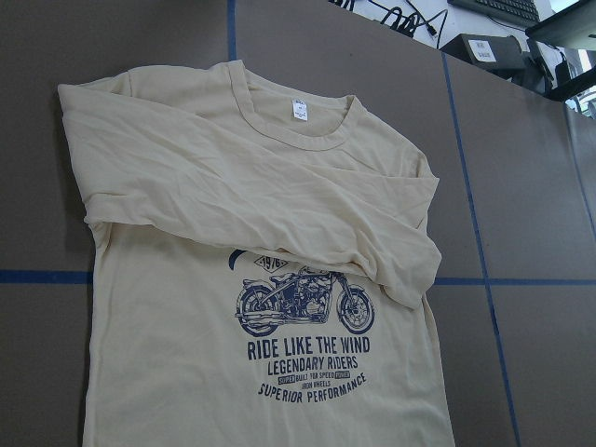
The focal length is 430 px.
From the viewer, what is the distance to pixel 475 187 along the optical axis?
2.283 feet

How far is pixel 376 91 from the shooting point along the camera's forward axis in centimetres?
62.4

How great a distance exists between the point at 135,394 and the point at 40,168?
0.658 ft

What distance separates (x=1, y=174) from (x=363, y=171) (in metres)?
0.388

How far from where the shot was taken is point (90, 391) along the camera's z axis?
32.9 cm

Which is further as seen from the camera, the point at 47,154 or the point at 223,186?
the point at 223,186

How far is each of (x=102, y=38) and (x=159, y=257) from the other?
0.724 feet

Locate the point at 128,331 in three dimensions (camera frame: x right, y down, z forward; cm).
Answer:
(-14.0, 8.7, 35.7)

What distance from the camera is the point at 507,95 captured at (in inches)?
33.25

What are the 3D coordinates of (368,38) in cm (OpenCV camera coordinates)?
(10.4, -28.0, 64.8)

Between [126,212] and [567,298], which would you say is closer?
[126,212]

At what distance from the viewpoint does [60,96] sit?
379 millimetres

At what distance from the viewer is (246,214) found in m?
0.433

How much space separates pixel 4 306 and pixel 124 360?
96 mm

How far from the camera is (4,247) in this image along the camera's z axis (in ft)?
1.071

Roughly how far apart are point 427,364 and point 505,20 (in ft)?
3.420

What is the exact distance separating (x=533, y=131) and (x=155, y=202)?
780 millimetres

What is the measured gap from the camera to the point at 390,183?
1.884 ft

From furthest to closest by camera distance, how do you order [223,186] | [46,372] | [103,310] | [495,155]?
[495,155] > [223,186] > [103,310] > [46,372]

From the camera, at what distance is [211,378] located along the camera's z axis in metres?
0.382

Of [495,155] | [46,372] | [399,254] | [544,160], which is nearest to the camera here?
[46,372]

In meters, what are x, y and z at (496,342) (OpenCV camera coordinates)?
(0.283, 0.166, 0.618)

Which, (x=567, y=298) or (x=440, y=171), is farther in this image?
(x=567, y=298)
